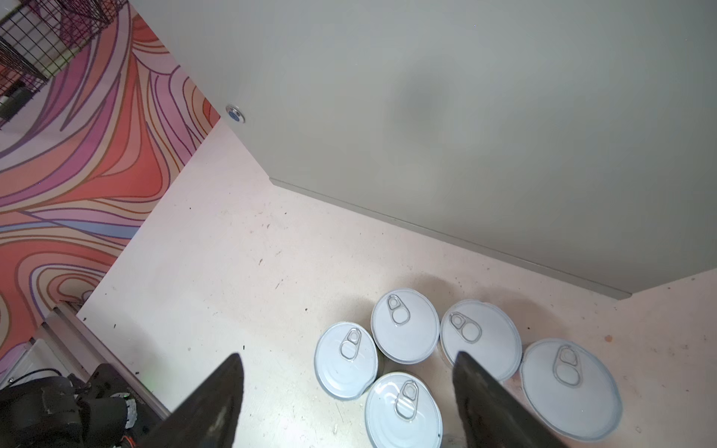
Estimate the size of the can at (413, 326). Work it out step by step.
Real size ~ 7.4 cm
Edge pixels: (371, 326), (439, 326)
Size in the image = 439 - 371 = 68 px
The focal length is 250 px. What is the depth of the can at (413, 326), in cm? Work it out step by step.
Distance from the camera = focal length * real size / size in the image = 250 * 7.4 / 68 = 27.2 cm
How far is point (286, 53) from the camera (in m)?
0.213
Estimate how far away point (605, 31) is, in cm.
11.8
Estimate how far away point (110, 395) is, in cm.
38.5
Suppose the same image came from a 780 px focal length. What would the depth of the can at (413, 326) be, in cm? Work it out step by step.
Distance from the camera = focal length * real size / size in the image = 780 * 7.4 / 68 = 84.9 cm
